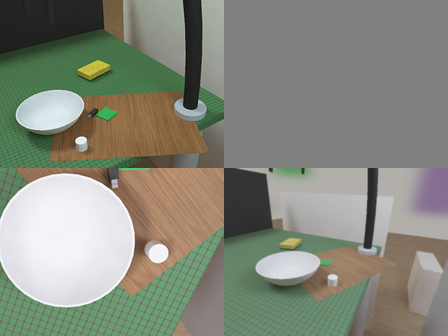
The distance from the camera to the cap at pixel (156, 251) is 16 in.
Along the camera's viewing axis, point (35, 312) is 17 in out.
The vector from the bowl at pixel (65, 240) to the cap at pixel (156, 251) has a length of 5 in.
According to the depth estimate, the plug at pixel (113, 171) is 15 in from the camera.
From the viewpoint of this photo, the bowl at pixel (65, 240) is 16 in away.
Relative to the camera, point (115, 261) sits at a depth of 16 in.
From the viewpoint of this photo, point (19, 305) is 17 in away.
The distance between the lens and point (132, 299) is 18 in.
